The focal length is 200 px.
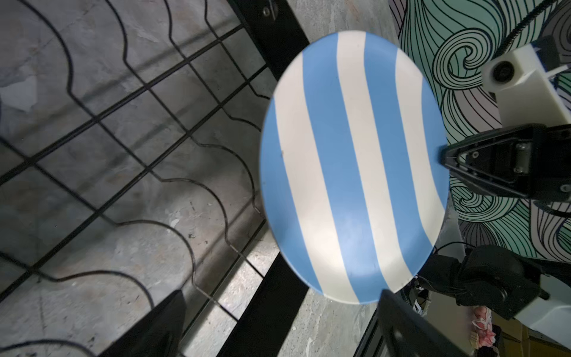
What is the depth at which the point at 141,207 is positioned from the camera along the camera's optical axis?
5.61 inches

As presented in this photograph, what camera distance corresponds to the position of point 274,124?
4.94 inches

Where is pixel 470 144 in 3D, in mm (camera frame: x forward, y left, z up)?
(197, -187, 36)

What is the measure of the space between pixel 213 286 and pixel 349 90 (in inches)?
7.31

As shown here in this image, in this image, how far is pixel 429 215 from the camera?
19.6 centimetres

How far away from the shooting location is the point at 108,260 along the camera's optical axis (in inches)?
5.18

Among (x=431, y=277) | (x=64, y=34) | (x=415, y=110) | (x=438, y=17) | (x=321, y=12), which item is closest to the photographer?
(x=64, y=34)

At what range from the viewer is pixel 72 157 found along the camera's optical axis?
0.401ft

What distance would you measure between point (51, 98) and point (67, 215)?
0.217ft

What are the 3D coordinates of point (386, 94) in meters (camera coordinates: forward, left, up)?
(0.164, -0.086, 0.068)

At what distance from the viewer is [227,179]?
0.181 metres

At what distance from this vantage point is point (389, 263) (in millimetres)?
176

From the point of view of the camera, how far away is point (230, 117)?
0.598ft

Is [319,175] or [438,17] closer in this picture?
[319,175]

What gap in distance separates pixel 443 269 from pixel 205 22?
0.470 metres

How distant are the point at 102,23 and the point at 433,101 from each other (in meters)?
0.272

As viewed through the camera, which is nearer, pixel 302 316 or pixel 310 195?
pixel 310 195
